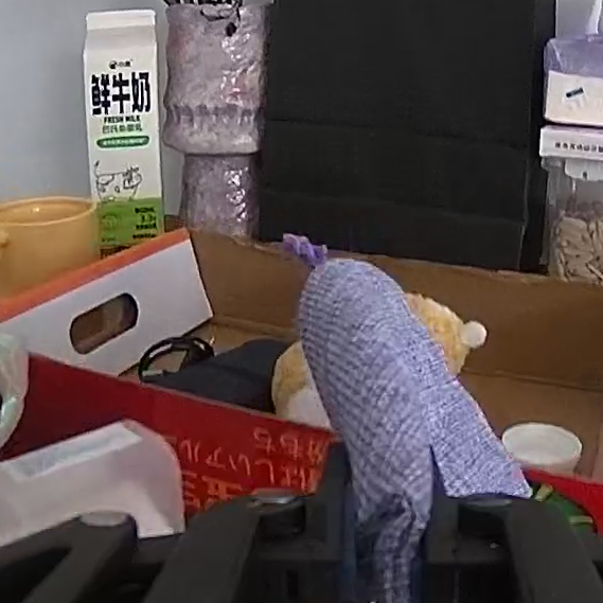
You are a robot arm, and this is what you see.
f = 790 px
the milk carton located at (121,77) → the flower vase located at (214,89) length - 9.1 centimeters.
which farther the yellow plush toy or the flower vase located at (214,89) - The flower vase.
